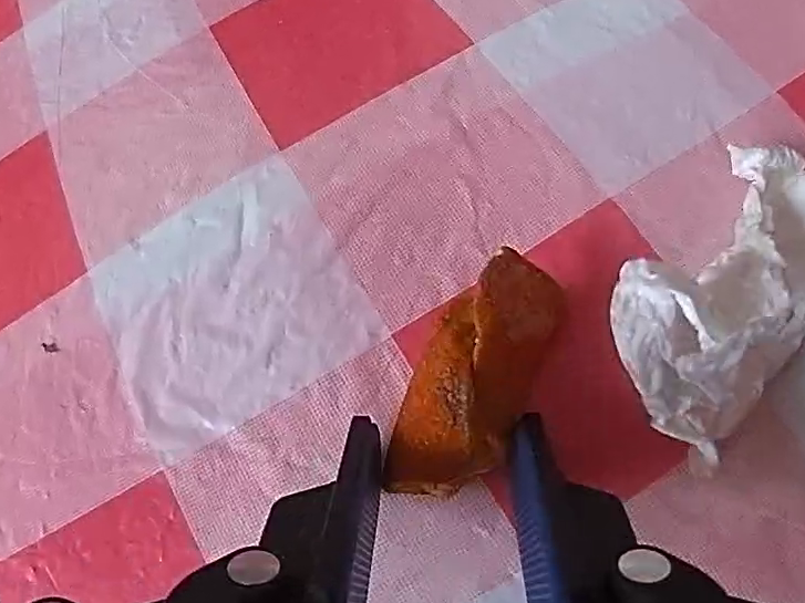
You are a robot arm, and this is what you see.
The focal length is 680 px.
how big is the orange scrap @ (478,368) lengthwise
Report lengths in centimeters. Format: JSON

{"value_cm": 4.8}

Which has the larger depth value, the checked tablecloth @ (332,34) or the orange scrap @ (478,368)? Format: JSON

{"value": "checked tablecloth"}

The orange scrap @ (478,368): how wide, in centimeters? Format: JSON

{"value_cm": 2.2}

